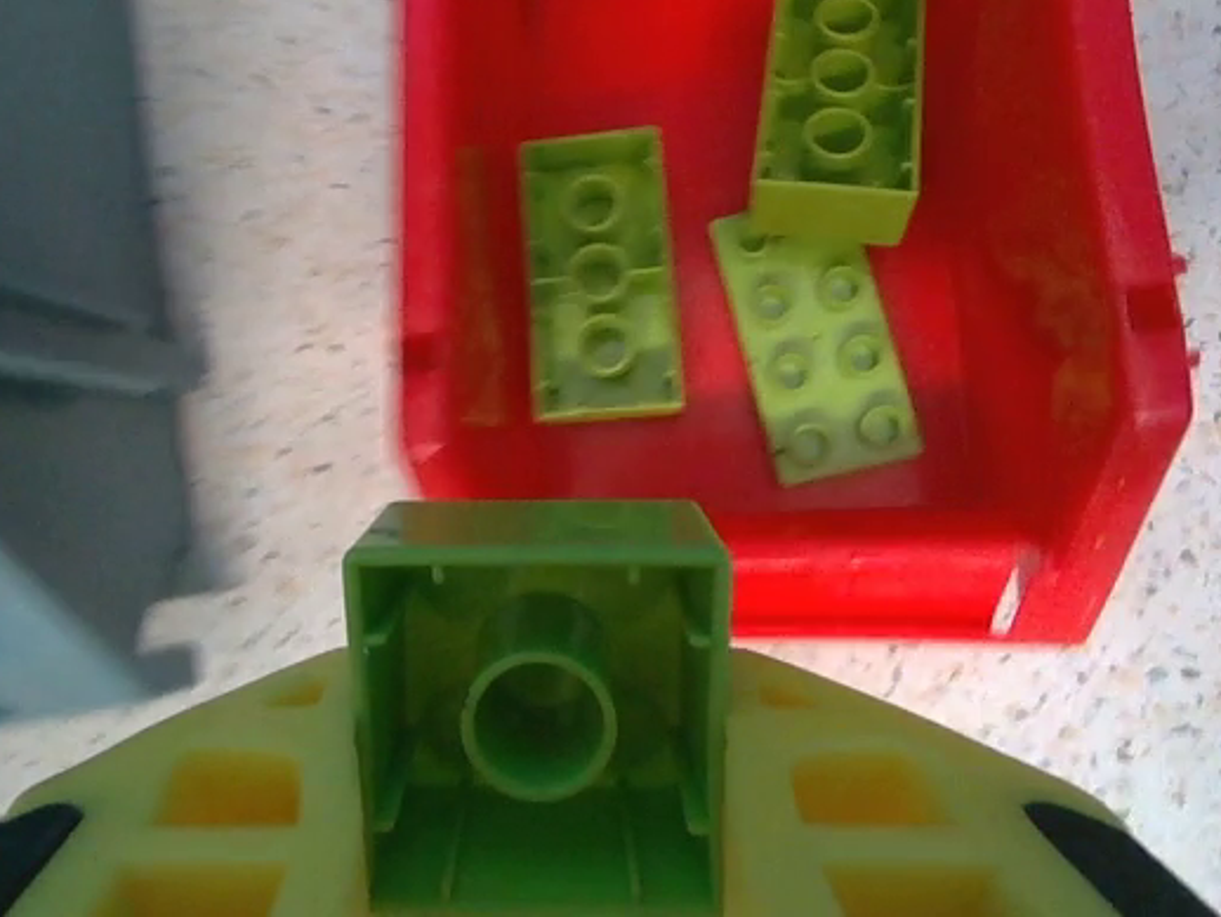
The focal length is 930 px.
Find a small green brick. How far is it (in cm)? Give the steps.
Pixel: (809, 321)
Endpoints: (745, 359), (884, 319)
Apparent span = √((884 - 745)² + (359 - 319)²) = 145 px
Actual span ≈ 3.1 cm
Distance = focal length × actual span / apparent span = 930 × 3.1 / 145 = 19.9 cm
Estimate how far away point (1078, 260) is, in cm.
14.8
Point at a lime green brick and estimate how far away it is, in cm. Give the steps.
Pixel: (837, 175)
Endpoints: (763, 92), (921, 104)
Apparent span = √((921 - 763)² + (104 - 92)²) = 158 px
Actual span ≈ 3.2 cm
Distance = focal length × actual span / apparent span = 930 × 3.2 / 158 = 18.8 cm
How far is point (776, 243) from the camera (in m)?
0.211
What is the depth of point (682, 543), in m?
0.076
